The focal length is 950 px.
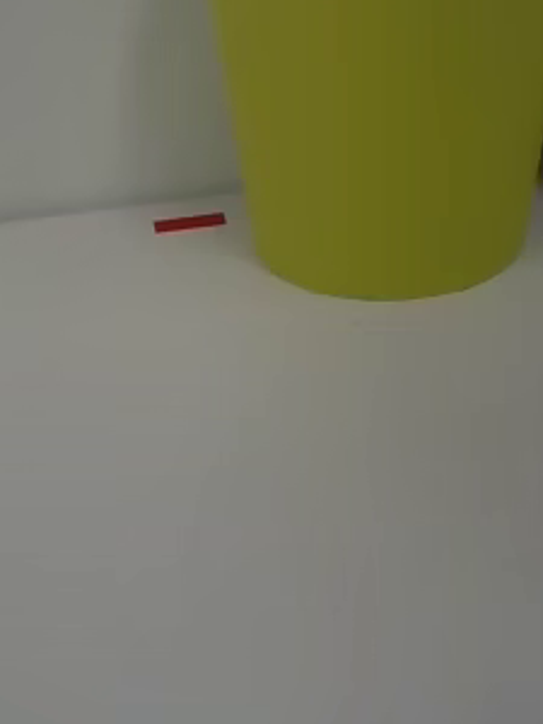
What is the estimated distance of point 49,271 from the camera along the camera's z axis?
569 mm

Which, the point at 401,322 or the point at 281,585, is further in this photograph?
the point at 401,322

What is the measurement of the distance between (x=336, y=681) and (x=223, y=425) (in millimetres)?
147

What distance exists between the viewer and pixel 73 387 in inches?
18.09

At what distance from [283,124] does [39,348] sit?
0.558 ft

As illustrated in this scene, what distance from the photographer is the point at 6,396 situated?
1.492 feet

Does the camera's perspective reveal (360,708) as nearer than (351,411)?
Yes

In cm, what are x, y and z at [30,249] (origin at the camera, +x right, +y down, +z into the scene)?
(-15.4, -7.1, 59.9)

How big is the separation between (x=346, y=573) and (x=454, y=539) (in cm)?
4.4

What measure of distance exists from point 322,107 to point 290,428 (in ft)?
0.493

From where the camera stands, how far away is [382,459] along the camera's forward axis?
0.396m

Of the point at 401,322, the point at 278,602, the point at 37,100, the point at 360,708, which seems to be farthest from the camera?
the point at 37,100

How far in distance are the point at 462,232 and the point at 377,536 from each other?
7.68 inches

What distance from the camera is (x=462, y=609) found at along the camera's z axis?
0.325 m

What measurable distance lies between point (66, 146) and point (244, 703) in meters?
0.425

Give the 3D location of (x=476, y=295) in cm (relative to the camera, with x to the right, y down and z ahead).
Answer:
(10.8, -3.5, 50.5)

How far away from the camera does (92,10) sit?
57.1 cm

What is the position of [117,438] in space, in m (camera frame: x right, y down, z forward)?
(-0.069, 0.034, 0.421)

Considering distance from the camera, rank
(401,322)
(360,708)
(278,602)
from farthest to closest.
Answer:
(401,322)
(278,602)
(360,708)

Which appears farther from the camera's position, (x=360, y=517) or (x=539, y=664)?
(x=360, y=517)

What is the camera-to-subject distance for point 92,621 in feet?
1.076

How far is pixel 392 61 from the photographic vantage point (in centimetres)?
42.5

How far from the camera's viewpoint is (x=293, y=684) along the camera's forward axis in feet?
0.992
